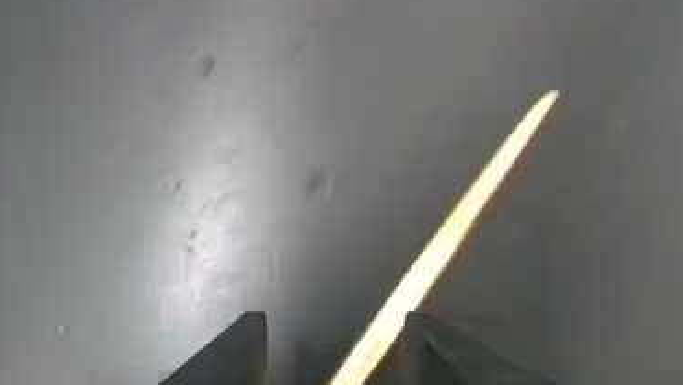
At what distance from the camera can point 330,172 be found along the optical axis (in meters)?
0.161

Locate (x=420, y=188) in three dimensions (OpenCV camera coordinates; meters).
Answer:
(0.020, -0.001, 0.161)

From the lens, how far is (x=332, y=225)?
0.516 feet

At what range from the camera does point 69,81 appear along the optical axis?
163 mm

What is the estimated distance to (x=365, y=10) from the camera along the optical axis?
0.566 feet

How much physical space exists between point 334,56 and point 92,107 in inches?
2.70

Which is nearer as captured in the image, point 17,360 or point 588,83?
point 17,360

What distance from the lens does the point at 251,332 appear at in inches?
3.72

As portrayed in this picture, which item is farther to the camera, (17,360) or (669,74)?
(669,74)

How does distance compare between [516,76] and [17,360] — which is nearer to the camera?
[17,360]

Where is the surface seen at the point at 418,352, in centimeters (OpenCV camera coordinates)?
(1.2, 2.6, 9.6)

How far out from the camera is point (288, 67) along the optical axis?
167 mm

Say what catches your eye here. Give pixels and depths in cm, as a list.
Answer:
- gold utensil (413, 297): 15.3 cm

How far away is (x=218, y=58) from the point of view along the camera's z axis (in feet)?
0.548

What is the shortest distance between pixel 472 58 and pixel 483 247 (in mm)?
53

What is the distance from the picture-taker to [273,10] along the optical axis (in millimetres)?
171

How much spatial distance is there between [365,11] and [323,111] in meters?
0.032
